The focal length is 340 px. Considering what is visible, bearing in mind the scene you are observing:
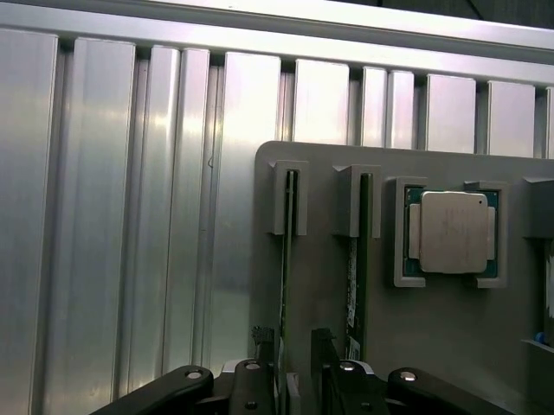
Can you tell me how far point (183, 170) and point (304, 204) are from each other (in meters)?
0.070

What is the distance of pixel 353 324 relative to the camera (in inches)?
6.67

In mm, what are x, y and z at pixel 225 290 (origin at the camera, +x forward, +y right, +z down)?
(182, -27, 43)

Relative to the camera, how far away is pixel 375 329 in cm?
18.5

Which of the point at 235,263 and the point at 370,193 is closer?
the point at 370,193

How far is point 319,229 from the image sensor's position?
18.3 centimetres

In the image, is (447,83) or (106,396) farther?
(447,83)

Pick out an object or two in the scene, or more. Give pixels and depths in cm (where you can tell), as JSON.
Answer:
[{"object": "square metal-capped processor", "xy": [452, 231], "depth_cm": 17.8}, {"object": "grey slotted holder", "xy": [433, 346], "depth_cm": 18.9}, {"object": "ram", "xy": [289, 242]}]

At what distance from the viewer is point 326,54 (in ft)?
0.642

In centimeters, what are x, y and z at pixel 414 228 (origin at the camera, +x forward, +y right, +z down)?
(17.7, 7.2, 0.9)

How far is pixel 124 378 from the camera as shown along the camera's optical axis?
17.9cm

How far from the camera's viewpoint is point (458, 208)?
0.179 meters

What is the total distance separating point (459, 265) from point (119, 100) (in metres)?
0.201

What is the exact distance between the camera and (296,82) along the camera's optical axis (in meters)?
0.193

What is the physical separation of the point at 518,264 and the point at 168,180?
0.673 ft

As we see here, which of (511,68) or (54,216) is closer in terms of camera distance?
(54,216)

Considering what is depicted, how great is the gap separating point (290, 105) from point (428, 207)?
0.094 metres

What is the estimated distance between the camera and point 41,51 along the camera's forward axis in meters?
0.177
